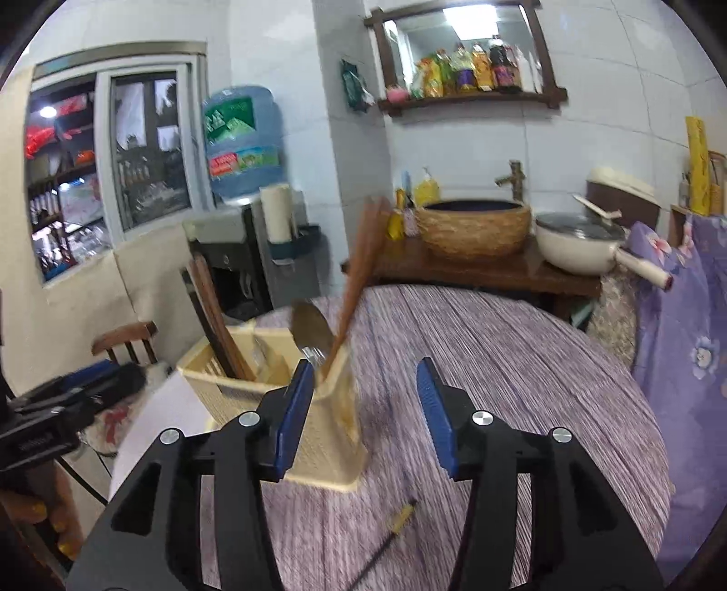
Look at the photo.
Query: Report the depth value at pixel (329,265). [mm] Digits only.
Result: 1020
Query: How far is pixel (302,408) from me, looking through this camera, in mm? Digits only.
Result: 100
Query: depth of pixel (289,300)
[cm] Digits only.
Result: 95.0
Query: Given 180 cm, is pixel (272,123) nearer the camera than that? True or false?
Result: true
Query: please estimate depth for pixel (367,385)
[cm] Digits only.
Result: 37.7
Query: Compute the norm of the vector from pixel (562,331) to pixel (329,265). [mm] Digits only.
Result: 800
